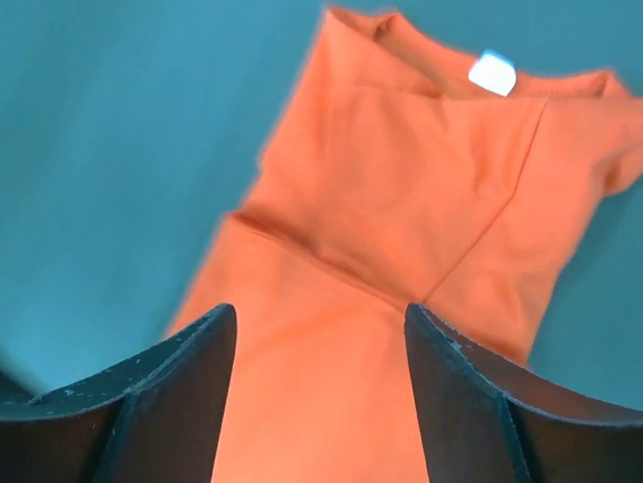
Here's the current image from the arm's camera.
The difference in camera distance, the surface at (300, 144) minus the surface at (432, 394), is 0.194 meters.
